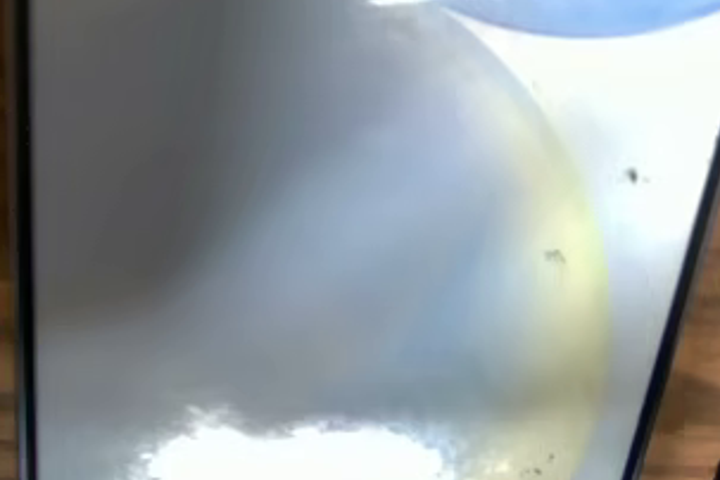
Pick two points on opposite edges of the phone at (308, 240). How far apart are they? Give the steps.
Actual size ≈ 7.5 cm
Edge pixels: (15, 240), (704, 240)
Apparent size = 704 - 15 = 689 px
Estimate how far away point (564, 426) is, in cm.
9.3
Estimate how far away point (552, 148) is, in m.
0.080
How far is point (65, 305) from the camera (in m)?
0.081
